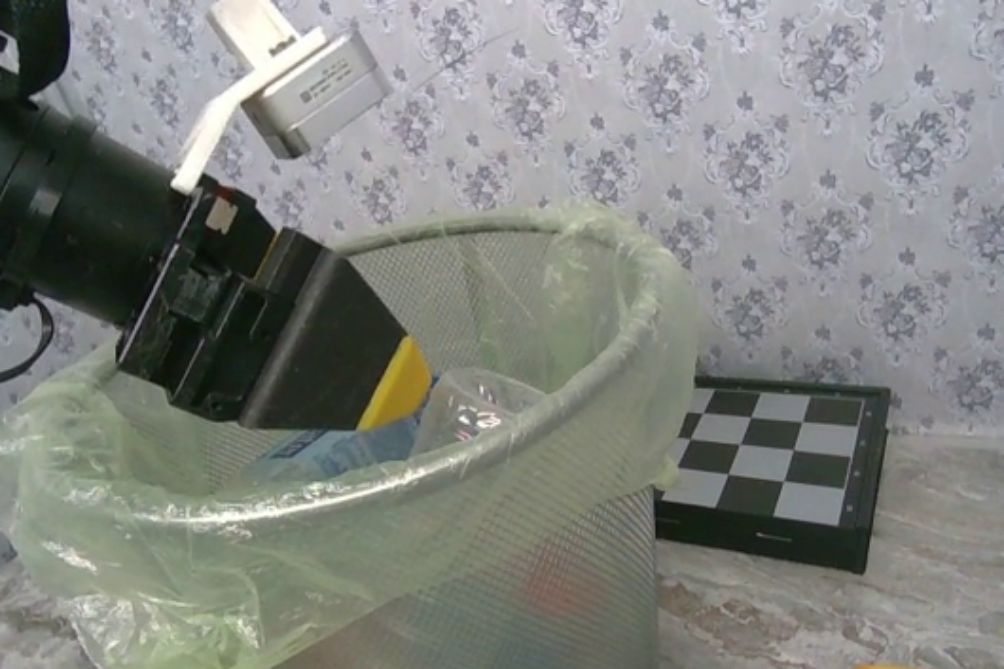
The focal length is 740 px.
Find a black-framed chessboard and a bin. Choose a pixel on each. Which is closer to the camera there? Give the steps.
Black-framed chessboard: pixel (777, 457), depth ≈ 56.1 cm
Bin: pixel (432, 626), depth ≈ 25.4 cm
Compare the depths: 25.4 < 56.1
Closer to the camera: bin
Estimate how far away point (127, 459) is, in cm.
29.9
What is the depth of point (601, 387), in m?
0.238
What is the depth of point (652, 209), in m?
0.629
